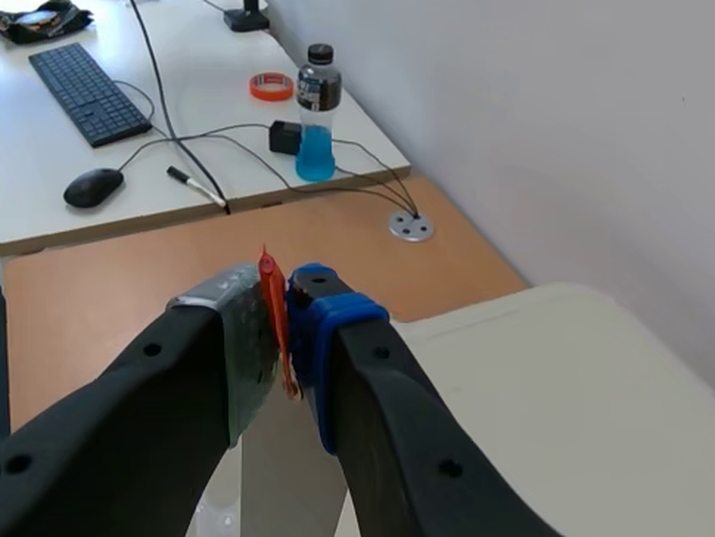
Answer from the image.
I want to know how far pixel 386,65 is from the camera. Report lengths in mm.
Its depth is about 1069 millimeters.

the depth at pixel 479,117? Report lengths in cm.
About 86.2 centimeters from the camera.

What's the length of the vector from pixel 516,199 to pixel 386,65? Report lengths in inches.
Just about 15.9 inches.

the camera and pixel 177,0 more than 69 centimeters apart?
Yes.

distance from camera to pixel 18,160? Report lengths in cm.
Depth: 94.0 centimeters.

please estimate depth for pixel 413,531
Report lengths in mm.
It's about 60 millimeters away.

